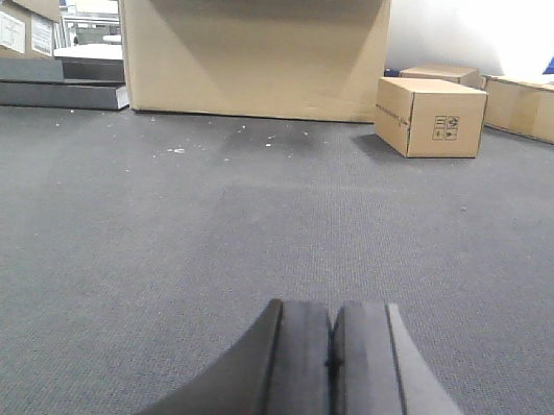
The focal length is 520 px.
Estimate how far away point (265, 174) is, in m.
0.647
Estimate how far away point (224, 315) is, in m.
0.362
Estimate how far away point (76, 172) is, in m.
0.613
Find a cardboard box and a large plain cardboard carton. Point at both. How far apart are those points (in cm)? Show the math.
Cardboard box: pixel (425, 117), depth ≈ 72.3 cm
Large plain cardboard carton: pixel (251, 57), depth ≈ 88.6 cm
Gap in the image plane ≈ 29.6 cm
Depth gap = 88.6 − 72.3 = 16.3 cm
Distance = √(gap in the image plane² + depth gap²) = √(29.6² + 16.3²) = 33.8 cm
